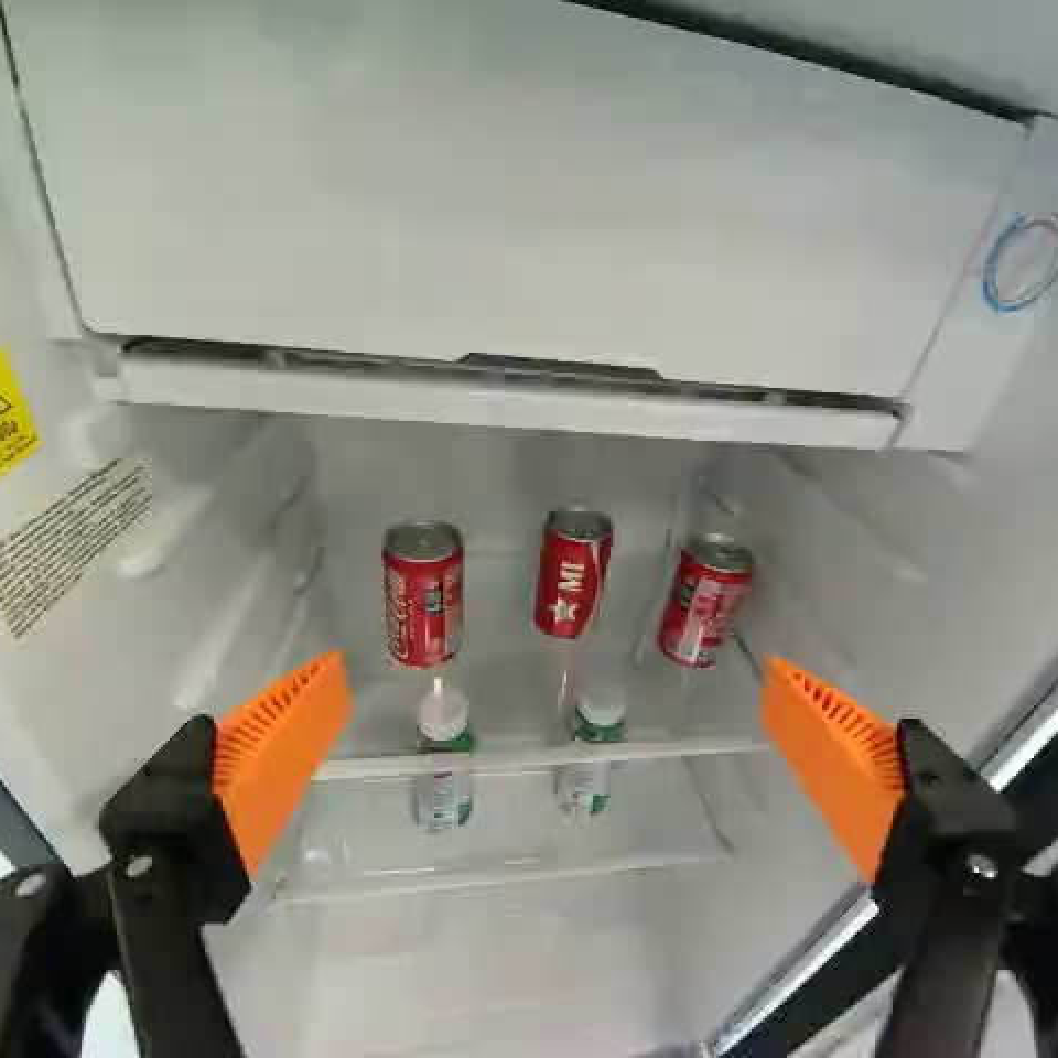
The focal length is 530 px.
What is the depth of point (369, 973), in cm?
54.2
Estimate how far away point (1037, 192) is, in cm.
20.1
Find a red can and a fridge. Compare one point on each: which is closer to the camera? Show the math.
Red can: at (419, 549), depth ≈ 36.6 cm
Fridge: at (223, 292), depth ≈ 17.4 cm
Depths: 17.4 < 36.6
Closer: fridge
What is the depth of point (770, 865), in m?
0.43
